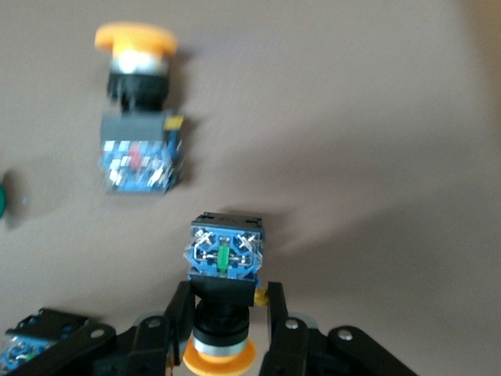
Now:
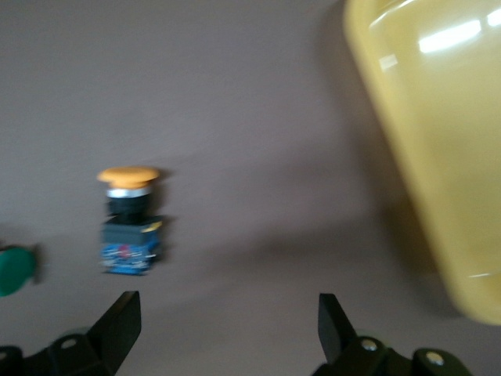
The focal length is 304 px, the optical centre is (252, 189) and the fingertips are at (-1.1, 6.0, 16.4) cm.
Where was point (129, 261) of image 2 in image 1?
[141, 172]
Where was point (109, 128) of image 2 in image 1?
out of view
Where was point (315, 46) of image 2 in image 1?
out of view
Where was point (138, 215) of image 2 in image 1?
[152, 105]
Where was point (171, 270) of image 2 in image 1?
[197, 194]
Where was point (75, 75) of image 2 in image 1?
out of view
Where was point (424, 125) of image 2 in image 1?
out of view
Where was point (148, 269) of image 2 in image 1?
[166, 189]
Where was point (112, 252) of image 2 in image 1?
[115, 160]
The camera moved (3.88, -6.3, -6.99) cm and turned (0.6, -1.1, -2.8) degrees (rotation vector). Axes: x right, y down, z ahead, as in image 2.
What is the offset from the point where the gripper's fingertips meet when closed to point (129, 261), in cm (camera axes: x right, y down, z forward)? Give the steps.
Match in image 1: (141, 172)
Lens distortion: small
With the camera's turn undone = (141, 172) rotated by (-0.6, 1.1, 2.8) degrees = (149, 170)
Parallax in y = 170 - 261 = -91 px
Pixels from centre = 170 - 189 = -19 px
Depth = (focal length * move down - pixels from centre * move ahead) / parallax = (304 * (-6.3) - (-19) * (-6.99)) / (-91) = (-1915.2 - 132.81) / (-91) = -2048.01 / (-91) = 22.5 cm
Right of the camera = (x - centre x) * depth / focal length = (129 - 252) * 22.5 / 304 = -9.1 cm
Down from the camera = (y - centre y) * depth / focal length = (261 - 189) * 22.5 / 304 = 5.3 cm
Offset = (right, down, depth) - fingertips = (-9.1, 5.3, 22.5) - (-1.1, 6.0, 16.4) = (-8.0, -0.7, 6.1) cm
Is that point where the fingertips would close? no
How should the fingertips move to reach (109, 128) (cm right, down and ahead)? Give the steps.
Match in image 1: out of view, so can't triangulate
Depth by eye ≈ 24.0 cm
Right of the camera = (x - centre x) * depth / focal length = (109 - 252) * 24.0 / 304 = -11.3 cm
Down from the camera = (y - centre y) * depth / focal length = (128 - 189) * 24.0 / 304 = -4.8 cm
Offset = (right, down, depth) - fingertips = (-11.3, -4.8, 24.0) - (-1.1, 6.0, 16.4) = (-10.2, -10.8, 7.6) cm
Is that point where the fingertips would close? no
